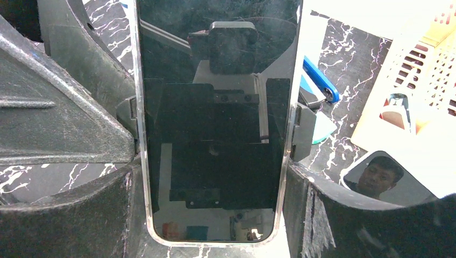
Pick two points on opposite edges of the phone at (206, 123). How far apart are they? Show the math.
True size ≈ 7.2 cm
Edges: (138, 123), (293, 123)
Size in the image = 293 - 138 = 155 px
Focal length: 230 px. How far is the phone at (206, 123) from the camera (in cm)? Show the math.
Depth = focal length * true size / size in the image = 230 * 7.2 / 155 = 10.7 cm
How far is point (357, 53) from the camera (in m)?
0.512
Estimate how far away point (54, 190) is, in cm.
38.5
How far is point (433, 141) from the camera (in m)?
0.327
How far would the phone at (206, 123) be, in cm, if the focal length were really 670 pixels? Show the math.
Depth = focal length * true size / size in the image = 670 * 7.2 / 155 = 31.1 cm
